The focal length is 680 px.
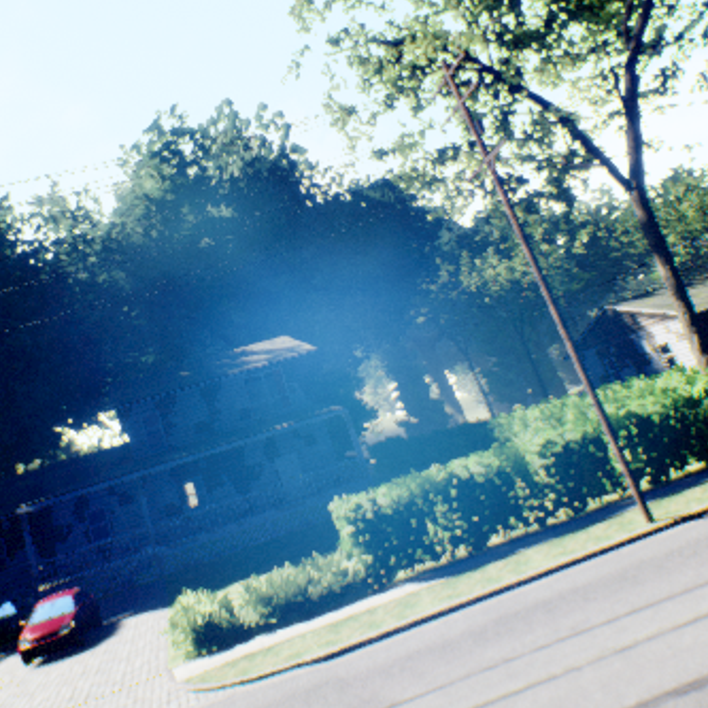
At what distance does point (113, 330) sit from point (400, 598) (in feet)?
156

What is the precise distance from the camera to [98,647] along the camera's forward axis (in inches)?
846

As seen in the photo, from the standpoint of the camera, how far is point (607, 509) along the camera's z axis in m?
19.1

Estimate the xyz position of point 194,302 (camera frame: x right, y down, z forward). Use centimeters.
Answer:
(-1461, -473, 5975)

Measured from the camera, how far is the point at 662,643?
397 inches

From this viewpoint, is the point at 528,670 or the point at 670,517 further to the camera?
the point at 670,517

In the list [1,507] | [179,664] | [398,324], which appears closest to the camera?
[179,664]

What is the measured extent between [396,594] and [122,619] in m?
13.8

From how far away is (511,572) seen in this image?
15.5m

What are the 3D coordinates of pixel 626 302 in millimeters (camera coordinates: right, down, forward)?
(16229, -3502, 44859)

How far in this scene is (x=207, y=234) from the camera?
182ft

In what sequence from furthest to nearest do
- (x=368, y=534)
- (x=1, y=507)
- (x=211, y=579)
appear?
(x=1, y=507) > (x=211, y=579) > (x=368, y=534)

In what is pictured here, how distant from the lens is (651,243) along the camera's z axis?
2410cm

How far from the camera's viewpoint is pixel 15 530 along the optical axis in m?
32.5

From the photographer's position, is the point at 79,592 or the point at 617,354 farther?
the point at 617,354

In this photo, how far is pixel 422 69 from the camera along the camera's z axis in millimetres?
24517

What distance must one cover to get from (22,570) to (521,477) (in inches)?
993

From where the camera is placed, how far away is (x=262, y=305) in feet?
183

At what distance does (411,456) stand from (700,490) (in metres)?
40.7

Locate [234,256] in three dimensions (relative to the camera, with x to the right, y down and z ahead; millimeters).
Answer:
(-10344, -8451, 56395)

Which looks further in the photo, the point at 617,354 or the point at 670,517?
the point at 617,354

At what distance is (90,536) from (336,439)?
79.7 ft

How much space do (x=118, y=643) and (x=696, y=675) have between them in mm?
17373
